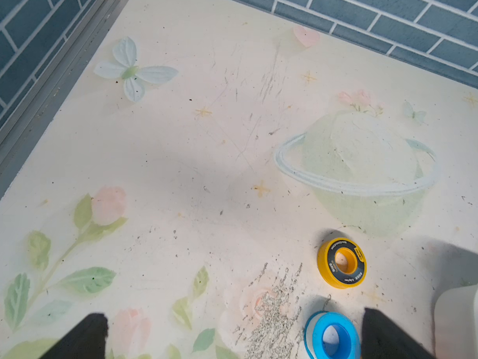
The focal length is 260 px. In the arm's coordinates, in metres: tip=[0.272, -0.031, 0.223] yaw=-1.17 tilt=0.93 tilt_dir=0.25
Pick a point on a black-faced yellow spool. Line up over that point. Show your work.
Black-faced yellow spool: pixel (341, 261)
Going straight down, the gripper lands at: (193, 304)
Gap right in the picture ≈ 0.182 m
Gap up in the picture ≈ 0.045 m
Picture right, in the arm's axes = (cos(yaw), sin(yaw)) = (cos(-1.17), sin(-1.17)) = (0.390, -0.921)
Picture up, in the arm's axes = (-sin(yaw), cos(yaw)) = (0.921, 0.390)
Move = gap right · picture right + gap up · picture up = 0.182 · (0.390, -0.921) + 0.045 · (0.921, 0.390) = (0.112, -0.150) m
Target = tip + move = (0.272, -0.031) + (0.112, -0.150) = (0.384, -0.181) m
Distance to move = √(0.112² + (-0.150)²) = 0.187 m
Lined up before moving (within 0.02 m)? 0.187 ≥ 0.02, so no
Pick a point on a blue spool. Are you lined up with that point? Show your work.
Blue spool: pixel (331, 341)
Going straight down, the gripper lands at: (193, 304)
Gap right in the picture ≈ 0.158 m
Gap up in the picture ≈ -0.035 m
Picture right, in the arm's axes = (cos(yaw), sin(yaw)) = (cos(-1.17), sin(-1.17)) = (0.390, -0.921)
Picture up, in the arm's axes = (-sin(yaw), cos(yaw)) = (0.921, 0.390)
Move = gap right · picture right + gap up · picture up = 0.158 · (0.390, -0.921) + (-0.035) · (0.921, 0.390) = (0.029, -0.159) m
Target = tip + move = (0.272, -0.031) + (0.029, -0.159) = (0.301, -0.190) m
Distance to move = √(0.029² + (-0.159)²) = 0.162 m
Lined up (within 0.02 m)? 0.162 ≥ 0.02, so no
